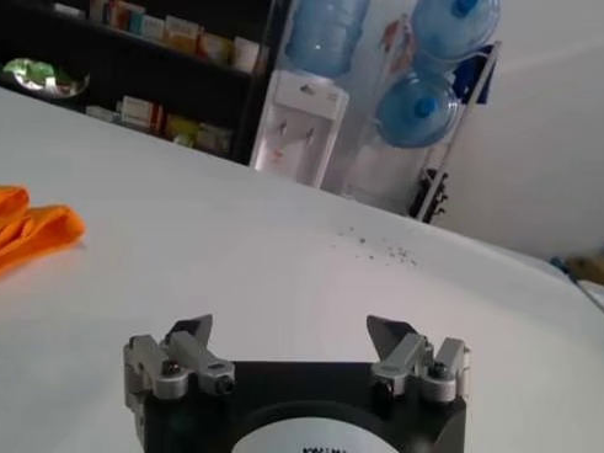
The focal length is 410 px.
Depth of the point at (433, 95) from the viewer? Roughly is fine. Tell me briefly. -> Approximately 1.44 m.
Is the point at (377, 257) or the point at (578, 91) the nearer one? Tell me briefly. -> The point at (377, 257) is closer.
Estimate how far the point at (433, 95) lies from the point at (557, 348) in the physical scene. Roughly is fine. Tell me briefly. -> Close to 1.17 m.
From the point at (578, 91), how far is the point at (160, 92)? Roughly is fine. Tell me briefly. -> I'd say 1.79 m.
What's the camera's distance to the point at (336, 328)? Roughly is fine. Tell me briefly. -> The camera is 0.36 m from the point at (336, 328).
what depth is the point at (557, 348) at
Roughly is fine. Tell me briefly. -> About 0.45 m from the camera.
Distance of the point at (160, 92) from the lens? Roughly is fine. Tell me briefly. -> It's roughly 1.86 m from the lens.
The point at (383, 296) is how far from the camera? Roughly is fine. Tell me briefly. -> Estimated at 0.43 m.
